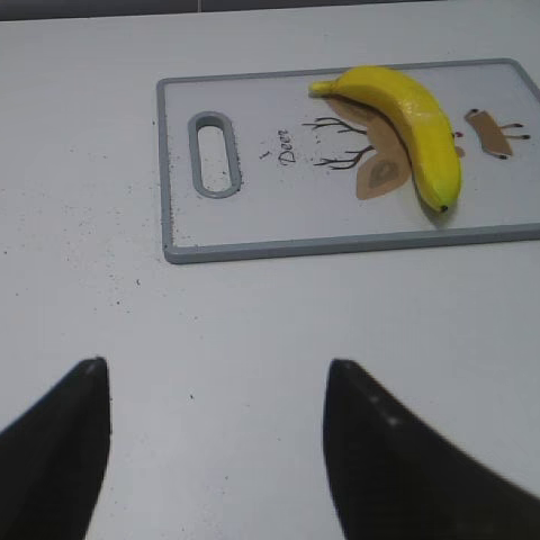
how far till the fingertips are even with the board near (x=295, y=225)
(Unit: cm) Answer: About 31.6cm
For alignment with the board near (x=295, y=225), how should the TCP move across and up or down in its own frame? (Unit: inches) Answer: Right 2.6in, down 2.3in
